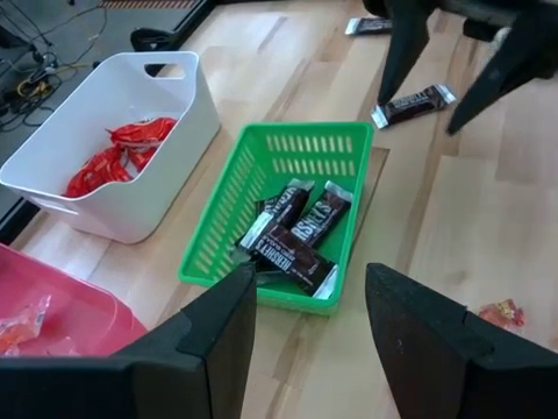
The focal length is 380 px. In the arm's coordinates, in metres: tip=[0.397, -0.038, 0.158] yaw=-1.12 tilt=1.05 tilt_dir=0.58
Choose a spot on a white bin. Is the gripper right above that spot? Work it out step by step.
White bin: at (120, 97)
Spot straight below the gripper: (353, 405)
Offset right in the image ≈ -0.228 m
Offset up in the image ≈ 0.336 m
Image right, in the arm's axes = (cos(yaw), sin(yaw)) = (cos(-1.12), sin(-1.12)) = (0.436, -0.900)
Image up, in the arm's axes = (-sin(yaw), cos(yaw)) = (0.900, 0.436)
Move = offset right × image right + offset up × image up = -0.228 × (0.436, -0.900) + 0.336 × (0.900, 0.436) = (0.203, 0.352) m
Target = tip + move = (0.397, -0.038) + (0.203, 0.352) = (0.600, 0.314) m
Distance to move = √(0.203² + 0.352²) = 0.406 m
Lined up (within 0.02 m)? 0.406 ≥ 0.02, so no
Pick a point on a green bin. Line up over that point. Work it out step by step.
Green bin: at (316, 151)
Spot straight below the gripper: (353, 405)
Offset right in the image ≈ -0.004 m
Offset up in the image ≈ 0.190 m
Image right, in the arm's axes = (cos(yaw), sin(yaw)) = (cos(-1.12), sin(-1.12)) = (0.436, -0.900)
Image up, in the arm's axes = (-sin(yaw), cos(yaw)) = (0.900, 0.436)
Move = offset right × image right + offset up × image up = -0.004 × (0.436, -0.900) + 0.190 × (0.900, 0.436) = (0.169, 0.086) m
Target = tip + move = (0.397, -0.038) + (0.169, 0.086) = (0.566, 0.048) m
Distance to move = √(0.169² + 0.086²) = 0.190 m
Lined up to begin with (within 0.02 m)? 0.190 ≥ 0.02, so no
